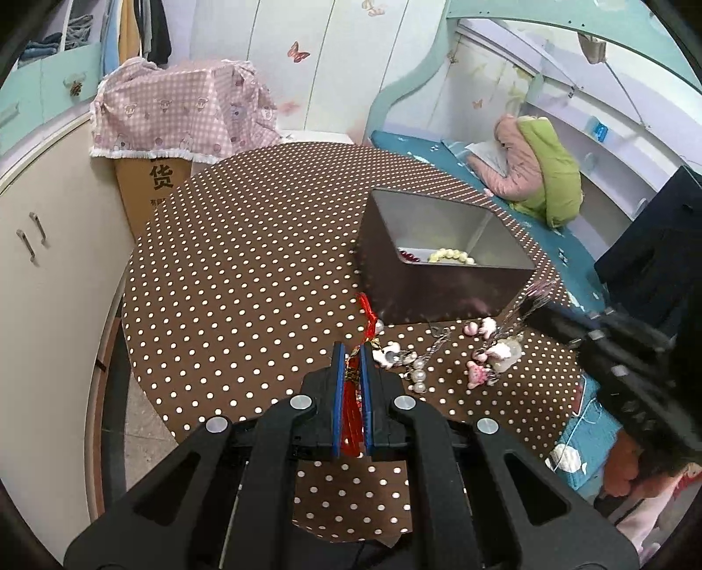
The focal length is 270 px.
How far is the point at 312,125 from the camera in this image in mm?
1395

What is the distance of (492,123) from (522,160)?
2.322 ft

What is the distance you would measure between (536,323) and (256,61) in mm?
1612

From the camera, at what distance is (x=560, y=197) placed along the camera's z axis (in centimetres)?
101.9

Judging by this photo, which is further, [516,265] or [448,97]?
[448,97]

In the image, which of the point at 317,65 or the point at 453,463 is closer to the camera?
the point at 453,463

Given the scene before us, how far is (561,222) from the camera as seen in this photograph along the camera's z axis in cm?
111.8

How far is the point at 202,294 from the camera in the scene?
0.637ft

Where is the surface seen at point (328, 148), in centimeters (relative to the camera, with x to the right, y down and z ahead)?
(-4.0, -23.9, 44.0)

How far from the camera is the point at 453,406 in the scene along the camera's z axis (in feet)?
0.561

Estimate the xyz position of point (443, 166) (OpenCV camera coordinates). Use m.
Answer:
(0.508, -0.636, 1.321)

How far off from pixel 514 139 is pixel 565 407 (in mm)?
1446

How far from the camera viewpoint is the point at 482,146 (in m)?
1.295

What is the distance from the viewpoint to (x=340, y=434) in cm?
7.1

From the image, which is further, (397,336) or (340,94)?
(340,94)

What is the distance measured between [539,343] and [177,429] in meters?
0.324

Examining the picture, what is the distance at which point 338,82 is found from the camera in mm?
1220

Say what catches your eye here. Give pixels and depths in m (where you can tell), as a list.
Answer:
- pink checked cloth (176, 114): 0.607 m
- red tassel ornament (353, 408)
- yellow bead bracelet (452, 255)
- brown polka-dot cloth (246, 272): 0.217 m
- box (439, 290): 0.187 m
- silver chain (439, 342)
